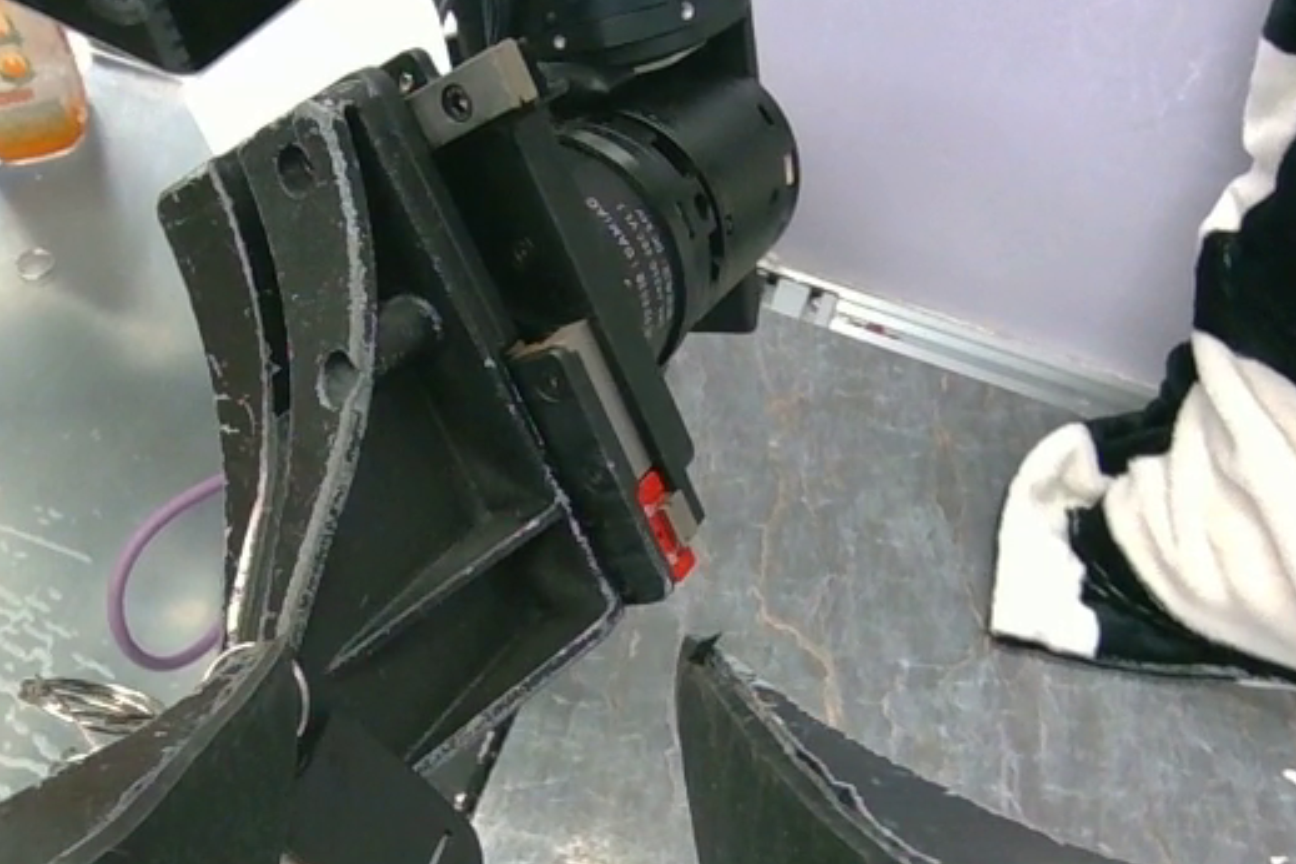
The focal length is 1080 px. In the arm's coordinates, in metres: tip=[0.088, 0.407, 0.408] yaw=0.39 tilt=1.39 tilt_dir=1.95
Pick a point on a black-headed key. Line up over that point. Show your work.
Black-headed key: at (388, 840)
Going straight down, the gripper lands at: (482, 736)
Error right in the picture ≈ -0.015 m
Error up in the picture ≈ -0.018 m
Picture right, in the arm's axes = (cos(yaw), sin(yaw)) = (cos(0.39), sin(0.39)) = (0.925, 0.380)
Picture up, in the arm's axes = (-sin(yaw), cos(yaw)) = (-0.380, 0.925)
Move = error right × picture right + error up × picture up = -0.015 × (0.925, 0.380) + (-0.018) × (-0.380, 0.925) = (-0.007, -0.022) m
Goal = tip + move = (0.088, 0.407) + (-0.007, -0.022) = (0.081, 0.385) m
Length of the move = √((-0.007)² + (-0.022)²) = 0.023 m
Lined up already (within 0.02 m)? 0.023 ≥ 0.02, so no
